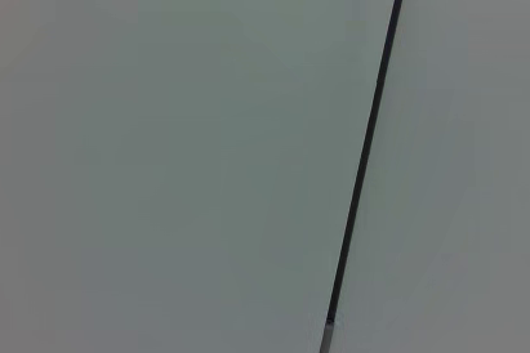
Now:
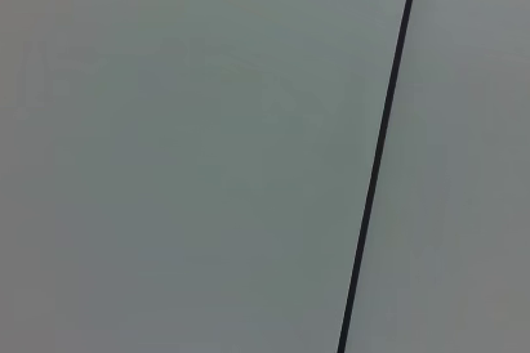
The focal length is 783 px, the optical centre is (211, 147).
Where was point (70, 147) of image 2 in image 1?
[25, 79]
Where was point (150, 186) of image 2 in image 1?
[117, 124]
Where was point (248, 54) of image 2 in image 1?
out of view
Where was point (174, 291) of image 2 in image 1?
[144, 244]
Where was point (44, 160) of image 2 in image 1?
out of view
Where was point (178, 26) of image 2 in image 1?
out of view
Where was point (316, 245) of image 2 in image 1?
[305, 193]
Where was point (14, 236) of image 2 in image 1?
out of view
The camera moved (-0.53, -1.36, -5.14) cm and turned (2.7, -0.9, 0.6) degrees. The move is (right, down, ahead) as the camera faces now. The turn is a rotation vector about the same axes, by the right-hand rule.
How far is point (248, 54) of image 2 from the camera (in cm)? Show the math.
Match in image 1: out of view, so can't triangulate
Depth: about 44.7 cm
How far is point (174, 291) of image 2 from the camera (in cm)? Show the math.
Match in image 1: (144, 244)
Lens distortion: small
Without the rotation = (144, 244) rotated by (-2.7, 0.9, -0.6) degrees = (157, 282)
Disparity in x = 157 - 174 = -17 px
Pixels from centre = 157 - 211 = -54 px
Depth = (focal length * move right - pixels from centre * move ahead) / disparity = (783 * (-0.53) - (-54) * (-5.14)) / (-17) = (-414.99 - 277.56) / (-17) = -692.55 / (-17) = 40.7 cm
